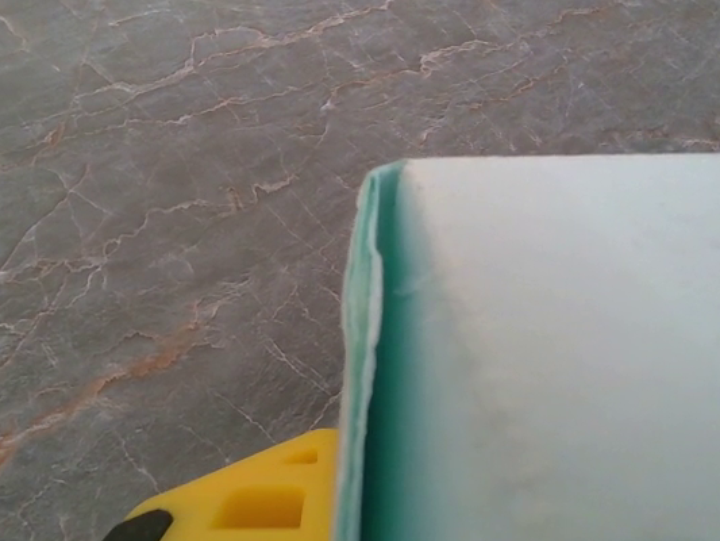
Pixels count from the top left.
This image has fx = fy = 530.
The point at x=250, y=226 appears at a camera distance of 170 millimetres.
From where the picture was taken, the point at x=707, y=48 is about 257 millimetres away.
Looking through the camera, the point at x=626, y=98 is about 229 millimetres away.
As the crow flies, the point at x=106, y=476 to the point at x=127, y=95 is 130 millimetres.
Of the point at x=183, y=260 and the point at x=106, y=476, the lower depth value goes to the point at x=106, y=476.
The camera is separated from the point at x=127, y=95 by 189 millimetres.
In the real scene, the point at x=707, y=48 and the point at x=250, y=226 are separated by 242 millimetres, point to point.
